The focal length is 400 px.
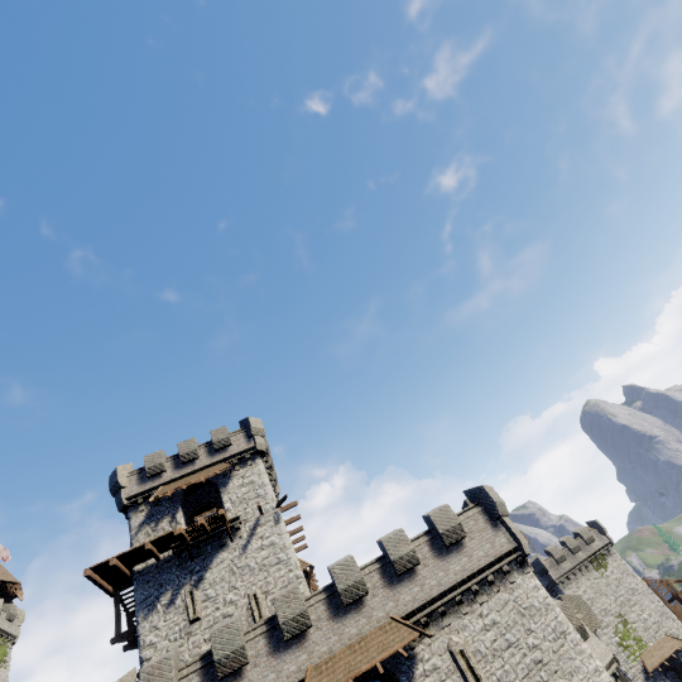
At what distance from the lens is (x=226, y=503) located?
29.7 meters

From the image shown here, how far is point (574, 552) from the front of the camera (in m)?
50.1

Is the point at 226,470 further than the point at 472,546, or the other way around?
the point at 226,470

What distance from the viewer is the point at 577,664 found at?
18.0 meters

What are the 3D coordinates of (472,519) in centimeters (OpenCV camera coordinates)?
(744, 1040, 2254)

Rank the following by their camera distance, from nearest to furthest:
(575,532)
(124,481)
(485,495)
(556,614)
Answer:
1. (556,614)
2. (485,495)
3. (124,481)
4. (575,532)

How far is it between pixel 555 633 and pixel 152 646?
2185 cm

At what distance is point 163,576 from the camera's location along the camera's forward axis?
26481 mm

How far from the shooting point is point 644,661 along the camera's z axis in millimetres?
42468

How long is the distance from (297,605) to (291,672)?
244 cm

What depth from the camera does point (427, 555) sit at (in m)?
21.3

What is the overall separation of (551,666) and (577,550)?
131 ft

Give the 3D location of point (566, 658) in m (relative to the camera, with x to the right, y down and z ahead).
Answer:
(10.27, 14.73, 18.21)

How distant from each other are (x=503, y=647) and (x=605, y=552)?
43.5m

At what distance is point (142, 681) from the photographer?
17678mm

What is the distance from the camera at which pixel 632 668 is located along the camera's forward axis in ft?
139

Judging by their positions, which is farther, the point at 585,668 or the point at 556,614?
the point at 556,614

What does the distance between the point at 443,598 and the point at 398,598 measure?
2258 mm

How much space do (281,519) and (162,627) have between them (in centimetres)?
882

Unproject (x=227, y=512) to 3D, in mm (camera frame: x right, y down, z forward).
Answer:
(-7988, 12673, 29178)

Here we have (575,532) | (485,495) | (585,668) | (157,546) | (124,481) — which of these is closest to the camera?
(585,668)

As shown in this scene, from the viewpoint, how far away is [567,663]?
18070 mm

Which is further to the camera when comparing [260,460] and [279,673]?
[260,460]
